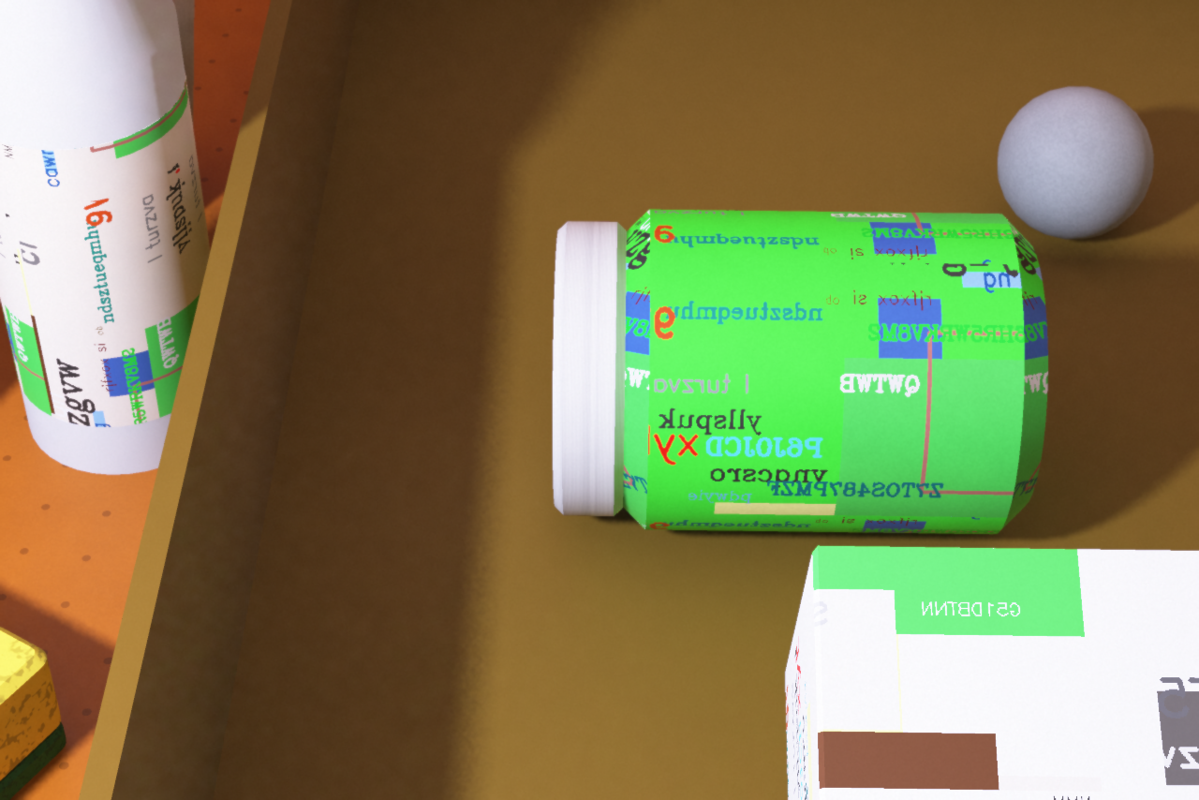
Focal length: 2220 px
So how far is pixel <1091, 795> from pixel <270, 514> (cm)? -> Taking depth into account, pixel <1091, 795> and pixel <270, 514> are 24.0 centimeters apart.
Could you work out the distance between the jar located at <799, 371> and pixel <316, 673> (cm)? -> As the crow flies, the jar located at <799, 371> to pixel <316, 673> is 12.1 centimeters.
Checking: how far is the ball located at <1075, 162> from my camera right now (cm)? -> Looking through the camera, the ball located at <1075, 162> is about 56.0 centimeters away.
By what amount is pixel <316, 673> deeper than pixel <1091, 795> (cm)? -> The camera's distance to pixel <316, 673> is greater than its distance to pixel <1091, 795> by 15.2 centimeters.
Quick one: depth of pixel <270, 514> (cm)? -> The distance between the lens and pixel <270, 514> is 50.7 centimeters.
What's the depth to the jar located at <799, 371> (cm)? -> The jar located at <799, 371> sits 45.6 centimeters from the camera.
